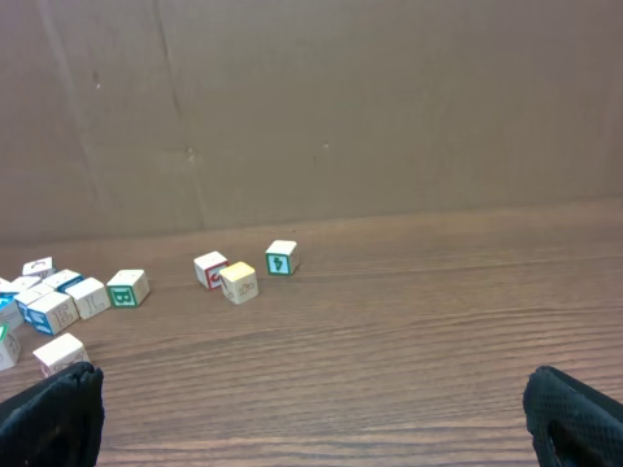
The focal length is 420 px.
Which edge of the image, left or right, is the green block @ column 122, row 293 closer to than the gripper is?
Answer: left
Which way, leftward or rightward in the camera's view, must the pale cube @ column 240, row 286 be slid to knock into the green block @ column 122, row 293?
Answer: leftward
